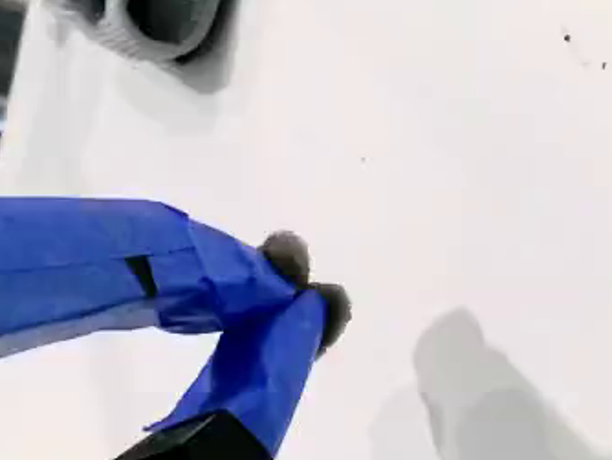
the surface at (290, 123) vs the surface at (488, 87) closest - The surface at (488, 87)
range to the surface at (600, 44) - 12cm
camera range to the surface at (554, 112) - 13cm
